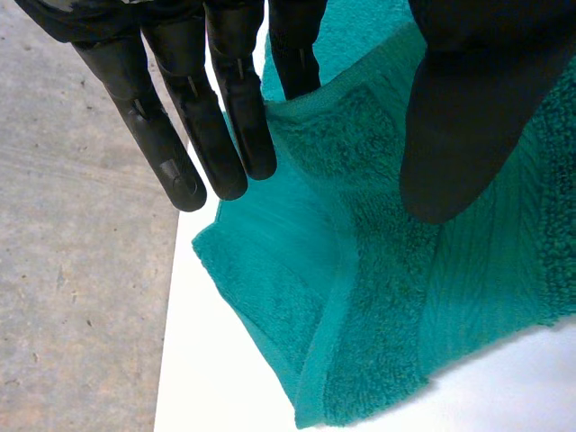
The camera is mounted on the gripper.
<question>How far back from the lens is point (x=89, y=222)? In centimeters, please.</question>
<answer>49.2 centimeters</answer>
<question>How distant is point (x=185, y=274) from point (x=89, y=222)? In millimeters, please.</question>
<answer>158 millimeters</answer>
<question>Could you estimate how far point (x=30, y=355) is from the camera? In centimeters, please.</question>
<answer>42.4 centimeters</answer>
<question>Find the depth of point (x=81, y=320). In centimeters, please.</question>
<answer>46.0 centimeters</answer>
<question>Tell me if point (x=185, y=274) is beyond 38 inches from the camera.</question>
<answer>no</answer>
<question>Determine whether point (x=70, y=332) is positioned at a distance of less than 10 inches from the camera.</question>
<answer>no</answer>
